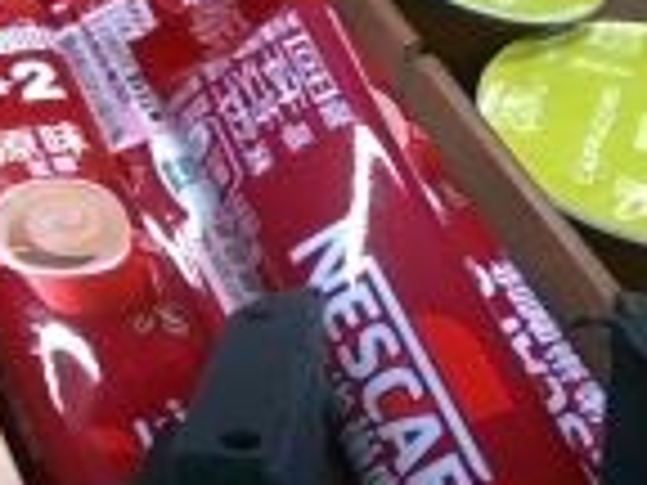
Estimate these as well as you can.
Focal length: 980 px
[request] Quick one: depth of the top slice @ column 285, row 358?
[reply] I don't see the top slice anywhere in the frame.
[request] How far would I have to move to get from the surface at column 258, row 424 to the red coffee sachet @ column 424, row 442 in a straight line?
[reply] 2.9 centimetres
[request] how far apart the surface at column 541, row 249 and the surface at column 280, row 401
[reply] 5.6 centimetres
